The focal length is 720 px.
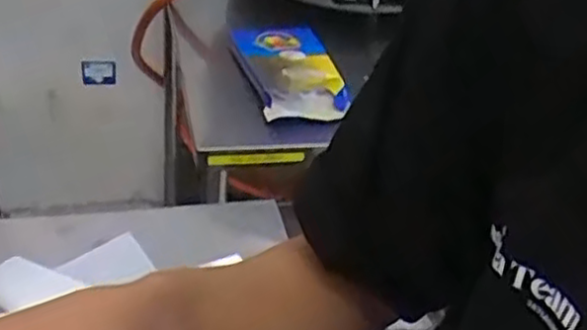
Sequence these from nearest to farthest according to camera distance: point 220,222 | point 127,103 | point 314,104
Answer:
point 220,222, point 314,104, point 127,103

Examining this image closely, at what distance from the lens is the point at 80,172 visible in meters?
1.813

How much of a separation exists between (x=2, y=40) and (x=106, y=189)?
0.539 meters

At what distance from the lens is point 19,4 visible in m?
1.428

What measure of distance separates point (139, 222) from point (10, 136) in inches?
41.77

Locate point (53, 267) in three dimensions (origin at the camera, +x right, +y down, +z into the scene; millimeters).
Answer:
(-212, 91, 637)

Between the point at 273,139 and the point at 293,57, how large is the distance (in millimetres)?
133

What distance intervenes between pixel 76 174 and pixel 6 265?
4.001 feet

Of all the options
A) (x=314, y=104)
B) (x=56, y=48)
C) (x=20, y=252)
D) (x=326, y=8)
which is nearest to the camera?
(x=20, y=252)

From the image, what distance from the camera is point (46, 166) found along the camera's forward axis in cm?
174.0

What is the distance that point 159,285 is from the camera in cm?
26.5

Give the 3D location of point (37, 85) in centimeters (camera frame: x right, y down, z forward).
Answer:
(-56.9, -17.7, 159.9)

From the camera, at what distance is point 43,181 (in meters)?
1.762

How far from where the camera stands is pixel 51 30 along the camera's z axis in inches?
61.21

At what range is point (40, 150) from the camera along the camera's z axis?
1.704 meters

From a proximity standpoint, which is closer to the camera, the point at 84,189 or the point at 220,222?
the point at 220,222

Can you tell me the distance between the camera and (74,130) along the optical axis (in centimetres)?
174.5

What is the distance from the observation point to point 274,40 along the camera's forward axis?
96.9 centimetres

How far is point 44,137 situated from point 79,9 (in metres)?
0.328

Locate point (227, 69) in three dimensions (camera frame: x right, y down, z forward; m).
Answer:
(-0.099, -0.144, 1.092)

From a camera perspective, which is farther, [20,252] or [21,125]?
[21,125]

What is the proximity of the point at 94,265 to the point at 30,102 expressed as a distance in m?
1.056

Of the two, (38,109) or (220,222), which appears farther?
(38,109)
